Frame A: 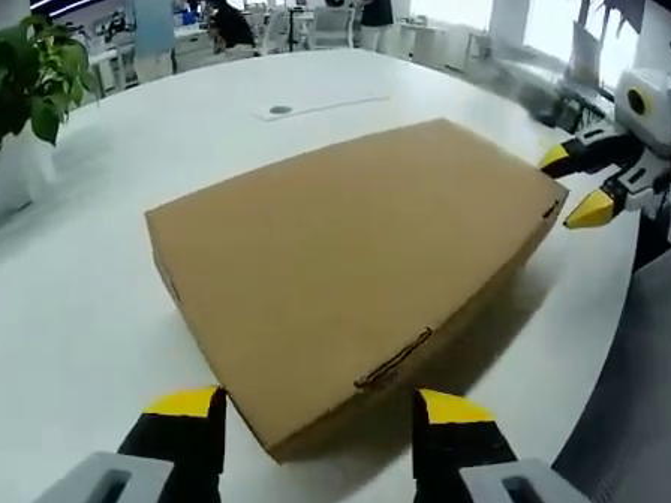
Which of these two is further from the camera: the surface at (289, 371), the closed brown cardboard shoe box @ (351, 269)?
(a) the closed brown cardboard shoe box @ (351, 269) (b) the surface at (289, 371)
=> a
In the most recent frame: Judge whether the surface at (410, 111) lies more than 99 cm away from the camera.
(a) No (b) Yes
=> a
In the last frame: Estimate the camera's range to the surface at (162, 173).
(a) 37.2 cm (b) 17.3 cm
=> a
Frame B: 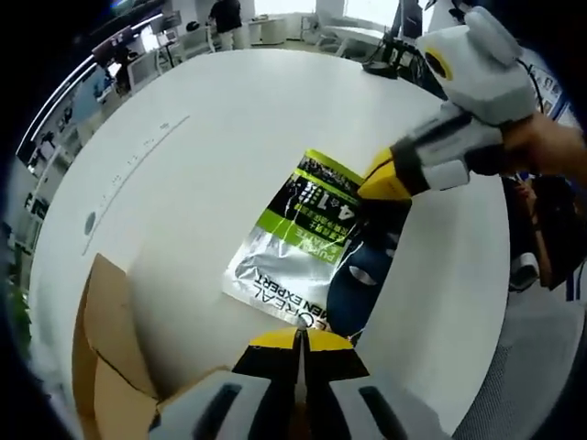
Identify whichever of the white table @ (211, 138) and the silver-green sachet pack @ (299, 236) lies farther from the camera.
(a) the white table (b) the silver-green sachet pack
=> a
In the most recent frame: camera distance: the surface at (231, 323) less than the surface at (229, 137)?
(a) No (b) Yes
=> b
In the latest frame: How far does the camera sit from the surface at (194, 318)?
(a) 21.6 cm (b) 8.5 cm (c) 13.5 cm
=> c
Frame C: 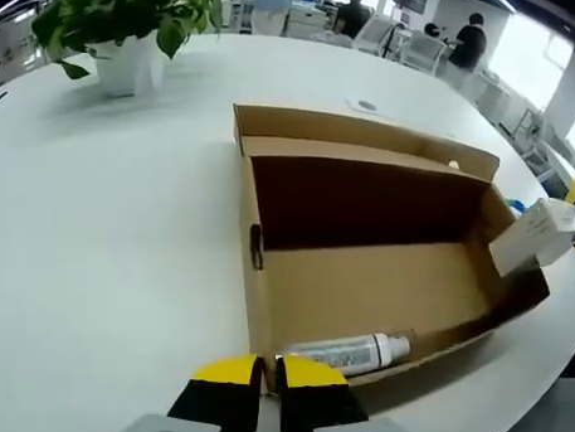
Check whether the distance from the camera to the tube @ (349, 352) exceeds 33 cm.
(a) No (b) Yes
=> a
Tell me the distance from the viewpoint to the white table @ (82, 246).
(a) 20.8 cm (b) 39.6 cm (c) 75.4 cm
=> a
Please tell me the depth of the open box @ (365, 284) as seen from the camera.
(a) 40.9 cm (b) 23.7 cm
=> b
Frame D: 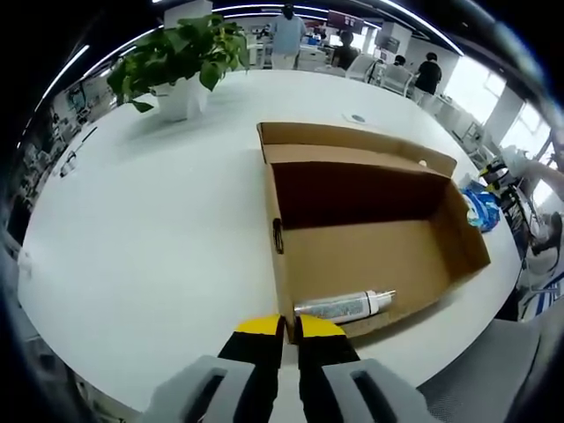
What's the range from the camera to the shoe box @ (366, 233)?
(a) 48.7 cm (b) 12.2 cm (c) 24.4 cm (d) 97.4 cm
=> c
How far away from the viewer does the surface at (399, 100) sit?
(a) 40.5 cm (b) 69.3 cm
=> b
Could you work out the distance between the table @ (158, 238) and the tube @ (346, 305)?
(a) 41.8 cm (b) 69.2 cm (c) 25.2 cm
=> c
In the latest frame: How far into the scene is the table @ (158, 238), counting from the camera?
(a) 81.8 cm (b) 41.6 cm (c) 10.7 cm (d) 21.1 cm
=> d
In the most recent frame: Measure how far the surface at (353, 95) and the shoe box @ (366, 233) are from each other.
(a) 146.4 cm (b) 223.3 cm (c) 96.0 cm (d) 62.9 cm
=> d
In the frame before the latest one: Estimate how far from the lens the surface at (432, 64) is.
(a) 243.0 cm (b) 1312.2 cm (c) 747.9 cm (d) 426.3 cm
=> a
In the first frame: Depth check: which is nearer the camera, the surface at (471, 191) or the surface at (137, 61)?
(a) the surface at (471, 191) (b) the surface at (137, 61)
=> a
